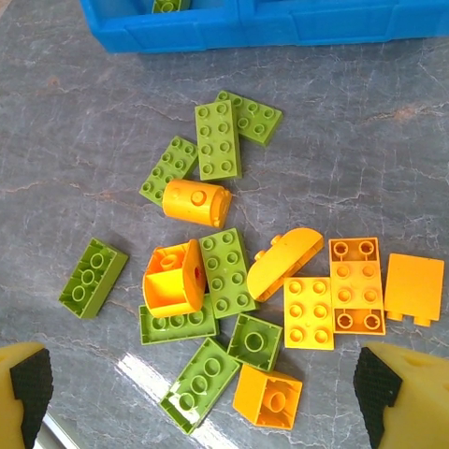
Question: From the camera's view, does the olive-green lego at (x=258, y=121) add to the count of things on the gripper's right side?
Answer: yes

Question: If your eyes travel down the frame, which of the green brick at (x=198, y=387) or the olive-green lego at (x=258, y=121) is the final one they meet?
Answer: the green brick

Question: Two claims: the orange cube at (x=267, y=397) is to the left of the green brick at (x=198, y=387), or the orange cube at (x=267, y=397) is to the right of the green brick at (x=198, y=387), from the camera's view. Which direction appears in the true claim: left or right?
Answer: right

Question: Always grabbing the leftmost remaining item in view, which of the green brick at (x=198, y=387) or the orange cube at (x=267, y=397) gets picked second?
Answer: the orange cube

